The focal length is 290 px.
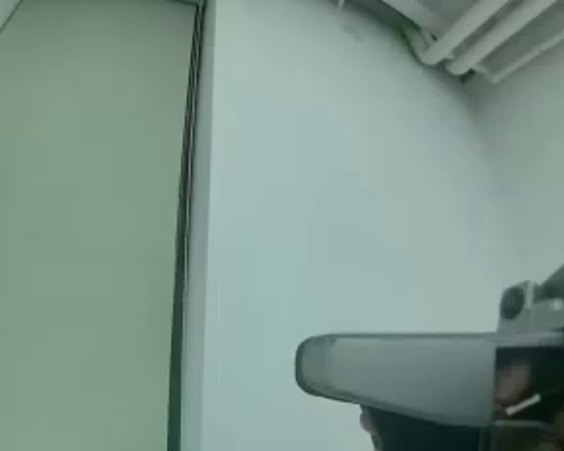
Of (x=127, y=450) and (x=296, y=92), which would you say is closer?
(x=127, y=450)

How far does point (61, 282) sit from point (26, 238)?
137 millimetres

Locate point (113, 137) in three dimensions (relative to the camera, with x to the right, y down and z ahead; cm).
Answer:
(-41.6, -25.5, 70.6)

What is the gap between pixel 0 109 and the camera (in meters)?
0.582

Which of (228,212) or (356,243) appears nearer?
(228,212)

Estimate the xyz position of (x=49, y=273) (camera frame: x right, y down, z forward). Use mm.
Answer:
(-491, 72, 500)

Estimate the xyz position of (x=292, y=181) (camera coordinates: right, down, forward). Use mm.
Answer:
(24, -96, 683)

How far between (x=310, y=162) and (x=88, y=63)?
71.0cm

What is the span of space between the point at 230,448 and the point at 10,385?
0.478 metres

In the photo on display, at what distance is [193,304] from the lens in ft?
1.764

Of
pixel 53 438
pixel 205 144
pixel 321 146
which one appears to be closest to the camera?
pixel 53 438

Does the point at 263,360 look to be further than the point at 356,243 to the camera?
No

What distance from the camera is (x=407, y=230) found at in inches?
32.86

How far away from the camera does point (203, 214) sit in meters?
0.579

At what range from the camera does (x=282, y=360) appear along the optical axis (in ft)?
1.658

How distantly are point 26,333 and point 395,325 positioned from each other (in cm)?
84.7

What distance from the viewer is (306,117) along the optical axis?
79.8 cm

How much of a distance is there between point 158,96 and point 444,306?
1.011 metres

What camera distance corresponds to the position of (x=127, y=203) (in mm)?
654

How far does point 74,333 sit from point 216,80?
0.667 metres

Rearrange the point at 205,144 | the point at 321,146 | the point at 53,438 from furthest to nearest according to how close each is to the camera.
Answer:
1. the point at 321,146
2. the point at 205,144
3. the point at 53,438

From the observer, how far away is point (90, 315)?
20.08 inches

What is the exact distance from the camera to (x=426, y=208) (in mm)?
928
